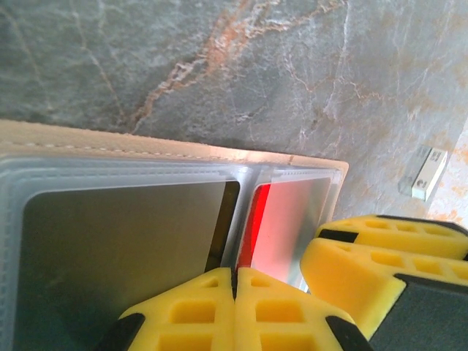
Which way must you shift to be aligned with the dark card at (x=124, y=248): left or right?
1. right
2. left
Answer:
2
